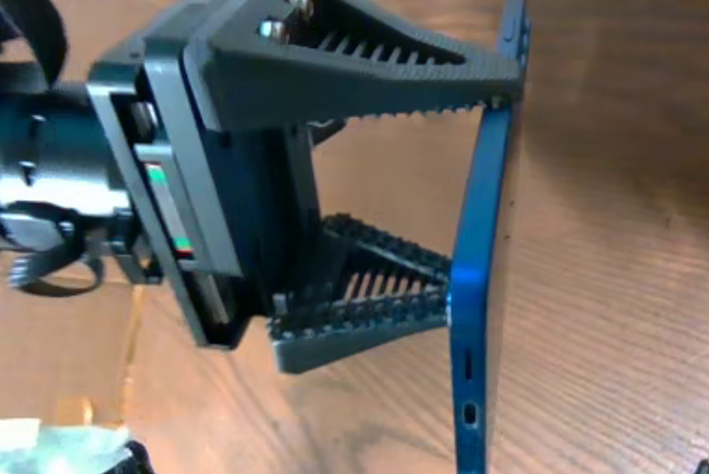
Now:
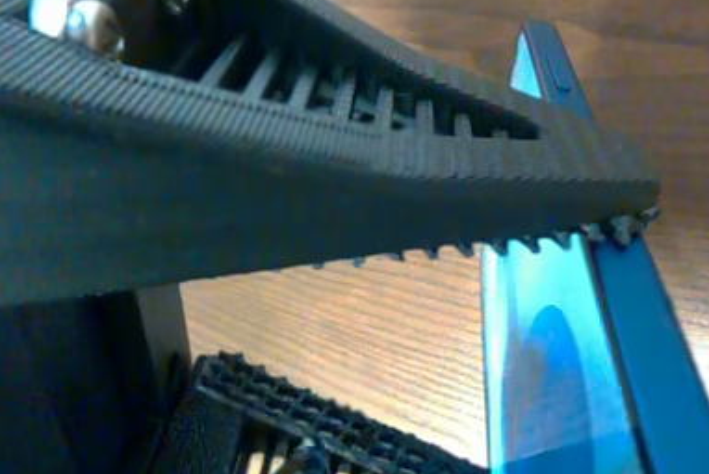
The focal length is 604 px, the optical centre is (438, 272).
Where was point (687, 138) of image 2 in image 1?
out of view
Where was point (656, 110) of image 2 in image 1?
out of view
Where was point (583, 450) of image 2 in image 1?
moved
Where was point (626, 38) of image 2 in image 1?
out of view
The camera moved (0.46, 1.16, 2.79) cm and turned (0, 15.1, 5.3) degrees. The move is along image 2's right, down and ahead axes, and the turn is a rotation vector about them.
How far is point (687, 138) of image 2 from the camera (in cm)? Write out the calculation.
Same point in image 1: out of view, so can't triangulate
Depth ≈ 18.6 cm
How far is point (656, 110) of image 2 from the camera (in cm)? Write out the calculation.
Same point in image 1: out of view, so can't triangulate
Depth ≈ 19.2 cm
